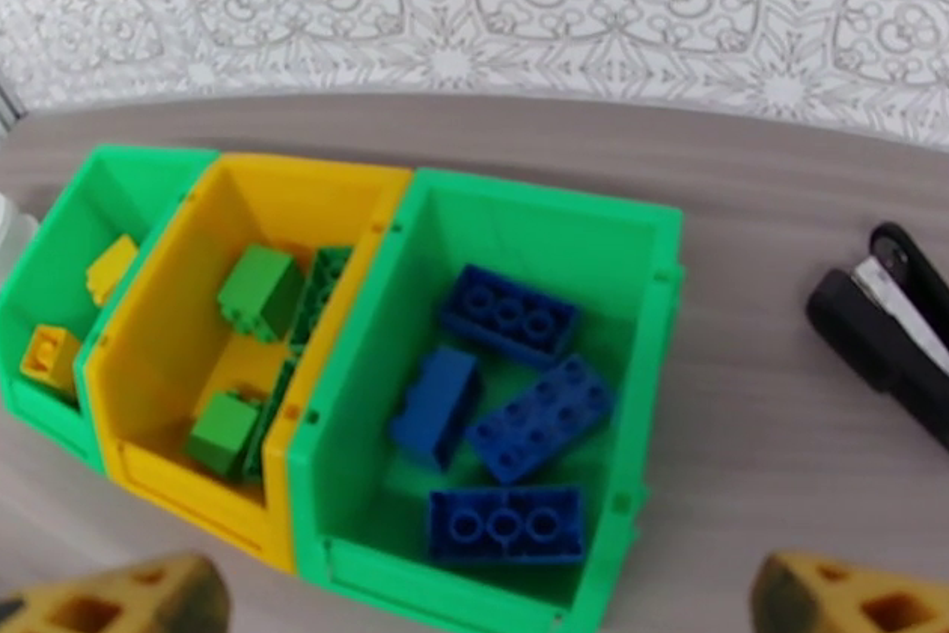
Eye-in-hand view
### To nest the black stapler onto the small green brick near 223,433, which horizontal direction must the black stapler move as the camera sees it: left or right?
A. right B. left
B. left

### If you cut out the black stapler and the blue brick near 494,312 and pasted them in a row keeping their left-to-right order, which would be leftmost, the blue brick near 494,312 or the black stapler?
A. the black stapler B. the blue brick
B. the blue brick

### If a laser pointer held at the blue brick near 494,312 put its dot on the small green brick near 223,433, in which direction across the image was it shining, right or left?
A. right B. left
B. left

